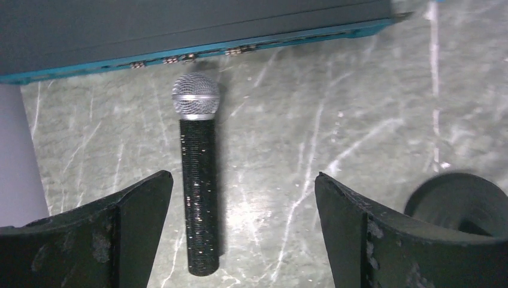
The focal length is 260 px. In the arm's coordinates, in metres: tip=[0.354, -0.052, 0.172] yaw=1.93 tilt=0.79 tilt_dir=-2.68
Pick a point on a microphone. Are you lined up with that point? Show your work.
Microphone: pixel (196, 99)
Spot straight below the gripper: (263, 147)
Error right in the image ≈ -0.064 m
Error up in the image ≈ 0.053 m
Image right, in the arm's axes = (cos(yaw), sin(yaw)) = (cos(1.93), sin(1.93)) = (-0.352, 0.936)
Image up, in the arm's axes = (-sin(yaw), cos(yaw)) = (-0.936, -0.352)
Move = error right · image right + error up · image up = -0.064 · (-0.352, 0.936) + 0.053 · (-0.936, -0.352) = (-0.027, -0.079) m
Target = tip + move = (0.354, -0.052) + (-0.027, -0.079) = (0.327, -0.131) m
Length of the move = √((-0.027)² + (-0.079)²) = 0.083 m
Lined up (within 0.02 m)? 0.083 ≥ 0.02, so no
